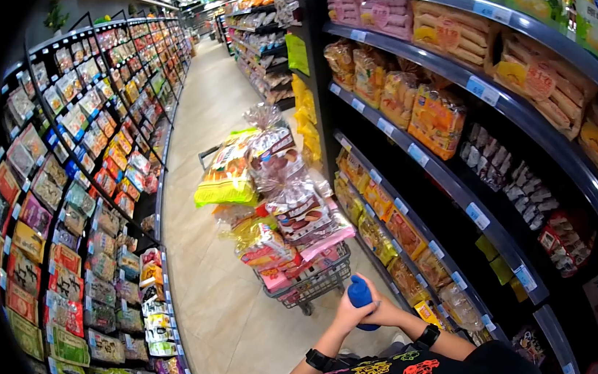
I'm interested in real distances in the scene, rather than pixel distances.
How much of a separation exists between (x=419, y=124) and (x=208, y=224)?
76.15 inches

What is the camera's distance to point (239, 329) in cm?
134.4

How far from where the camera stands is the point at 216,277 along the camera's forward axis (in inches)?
64.11

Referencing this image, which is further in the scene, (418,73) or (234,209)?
(234,209)

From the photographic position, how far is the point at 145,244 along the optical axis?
1784 millimetres

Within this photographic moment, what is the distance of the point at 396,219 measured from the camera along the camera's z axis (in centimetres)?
99.9

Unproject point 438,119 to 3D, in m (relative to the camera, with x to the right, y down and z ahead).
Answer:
(0.375, -0.189, 0.506)

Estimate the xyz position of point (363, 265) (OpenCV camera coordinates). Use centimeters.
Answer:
(44.3, 54.8, 145.4)

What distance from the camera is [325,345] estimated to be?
0.37 metres

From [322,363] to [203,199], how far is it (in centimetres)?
57.5

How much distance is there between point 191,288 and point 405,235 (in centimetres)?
165.9

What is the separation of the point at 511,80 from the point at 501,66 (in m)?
0.04

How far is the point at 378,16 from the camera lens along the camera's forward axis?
1.566 feet

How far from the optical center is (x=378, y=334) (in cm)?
113.6

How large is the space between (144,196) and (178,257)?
94.6 centimetres

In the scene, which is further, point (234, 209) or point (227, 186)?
point (234, 209)

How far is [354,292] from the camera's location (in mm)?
401

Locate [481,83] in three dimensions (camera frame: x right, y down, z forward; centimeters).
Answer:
(35.6, -21.5, 30.2)

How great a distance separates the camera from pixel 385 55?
66.4 centimetres

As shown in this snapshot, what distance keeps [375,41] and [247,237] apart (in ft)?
2.33
